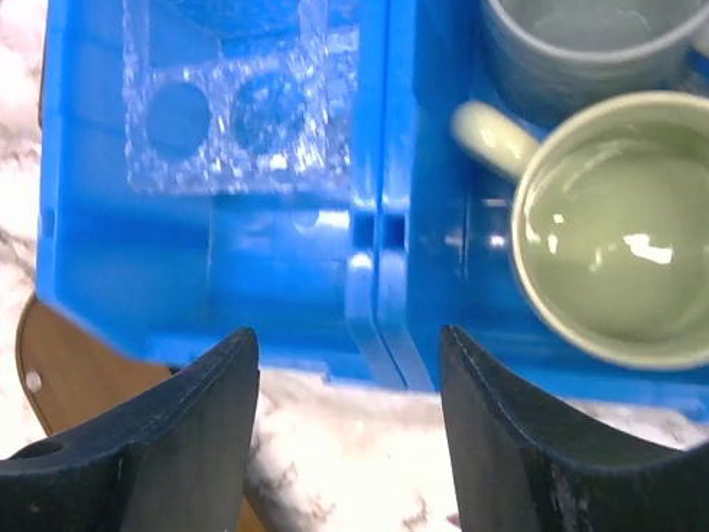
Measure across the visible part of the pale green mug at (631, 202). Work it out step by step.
Real size ≈ 9.1 cm
Edges: (626, 96), (641, 367)
Size in pixels = √((641 − 626)² + (367 − 96)²) = 271 px
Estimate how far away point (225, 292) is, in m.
0.338
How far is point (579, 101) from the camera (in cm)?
22.7
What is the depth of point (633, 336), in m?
0.239
